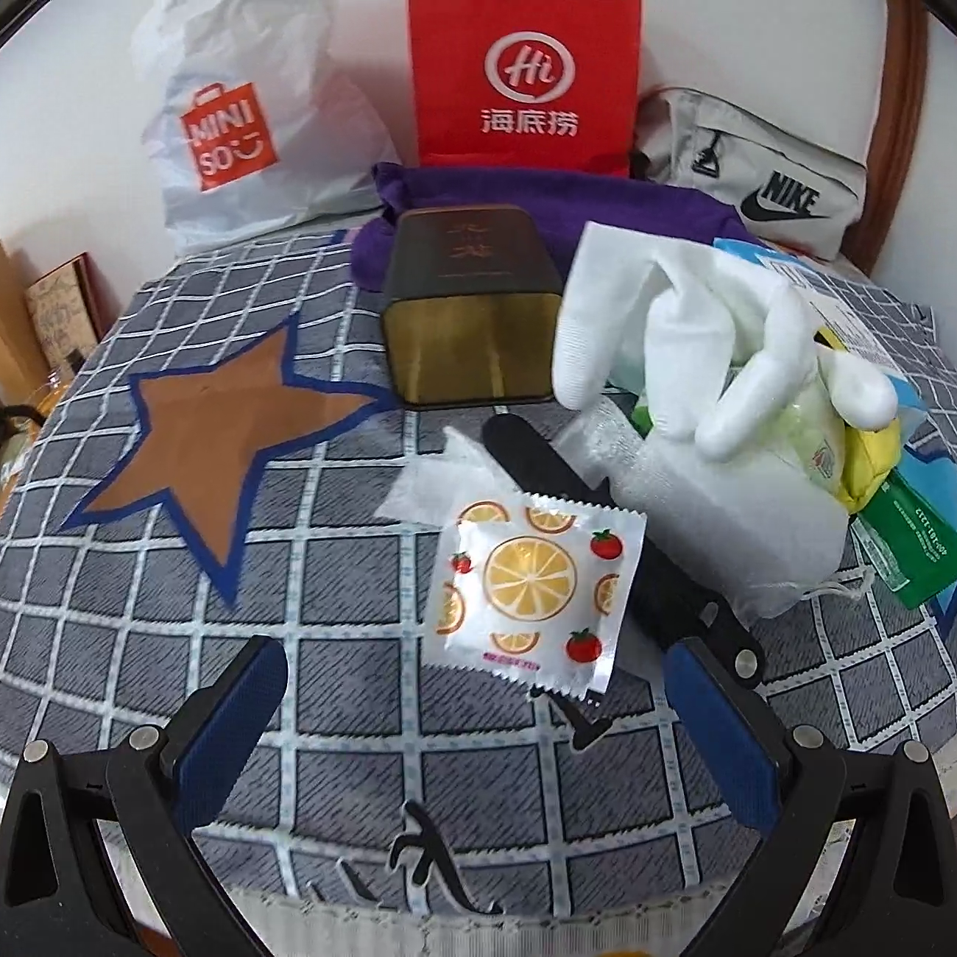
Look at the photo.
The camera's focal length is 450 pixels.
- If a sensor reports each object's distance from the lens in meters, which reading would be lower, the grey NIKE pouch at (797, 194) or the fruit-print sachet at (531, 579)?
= the fruit-print sachet
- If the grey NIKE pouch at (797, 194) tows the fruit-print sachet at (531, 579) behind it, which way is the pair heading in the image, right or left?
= right
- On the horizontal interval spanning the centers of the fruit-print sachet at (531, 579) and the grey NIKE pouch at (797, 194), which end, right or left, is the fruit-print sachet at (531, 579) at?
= left
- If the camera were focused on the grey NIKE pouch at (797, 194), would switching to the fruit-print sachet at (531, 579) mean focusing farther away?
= no
